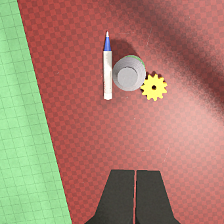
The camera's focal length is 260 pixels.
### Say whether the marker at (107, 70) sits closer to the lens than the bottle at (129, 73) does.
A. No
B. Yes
A

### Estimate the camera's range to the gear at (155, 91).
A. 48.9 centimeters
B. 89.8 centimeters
A

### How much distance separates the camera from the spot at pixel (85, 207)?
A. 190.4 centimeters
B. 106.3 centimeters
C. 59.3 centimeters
C

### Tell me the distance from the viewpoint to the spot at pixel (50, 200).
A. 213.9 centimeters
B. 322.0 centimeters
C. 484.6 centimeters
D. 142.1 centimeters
D

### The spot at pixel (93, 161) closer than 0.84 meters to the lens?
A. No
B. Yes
B

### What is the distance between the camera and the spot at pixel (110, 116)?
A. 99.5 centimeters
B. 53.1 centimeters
B

